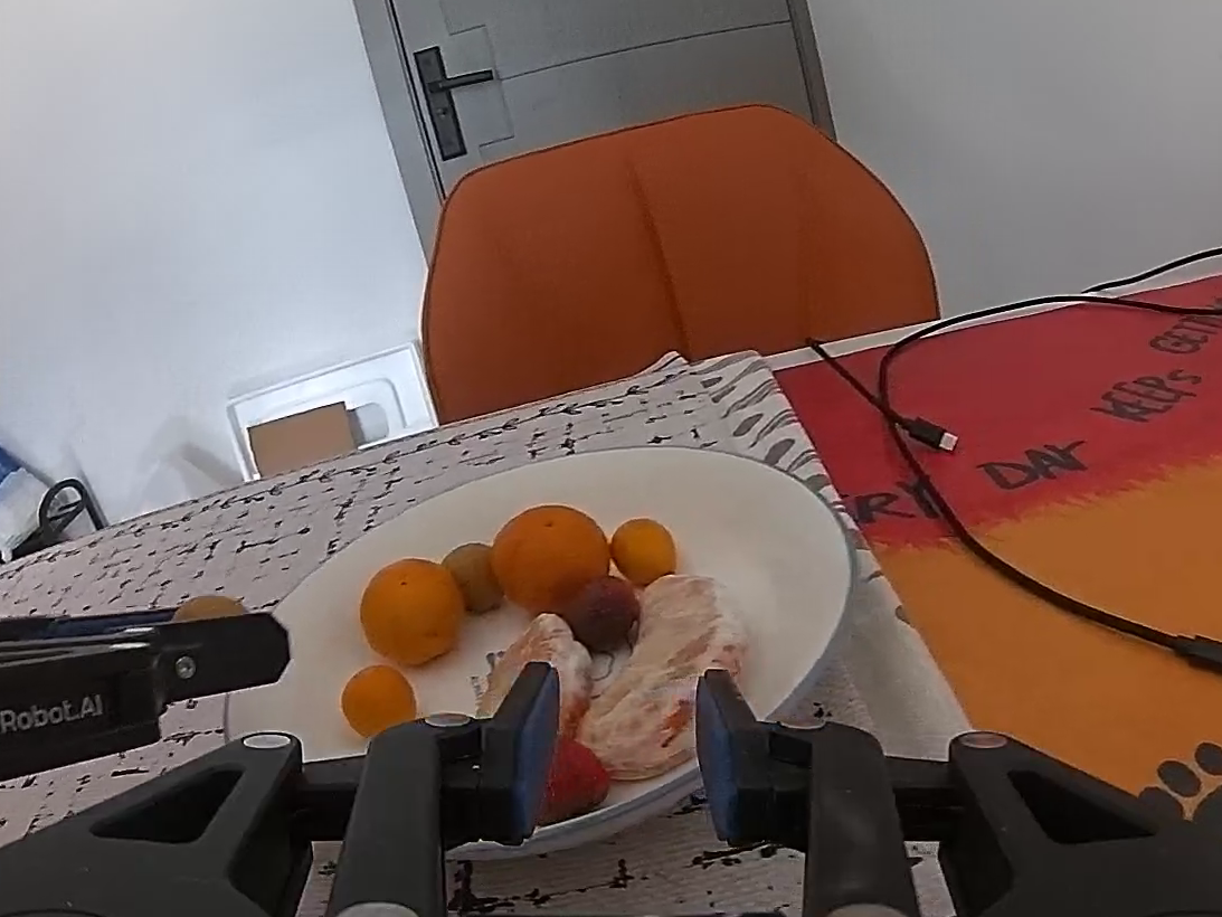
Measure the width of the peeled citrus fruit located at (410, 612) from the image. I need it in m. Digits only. 0.038
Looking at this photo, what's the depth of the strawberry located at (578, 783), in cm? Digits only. 20.3
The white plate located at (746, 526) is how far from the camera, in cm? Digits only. 29.3
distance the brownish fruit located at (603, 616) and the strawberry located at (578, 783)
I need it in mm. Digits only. 74
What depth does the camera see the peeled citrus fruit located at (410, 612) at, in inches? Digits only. 11.2
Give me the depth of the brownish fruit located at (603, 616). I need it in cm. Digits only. 26.9
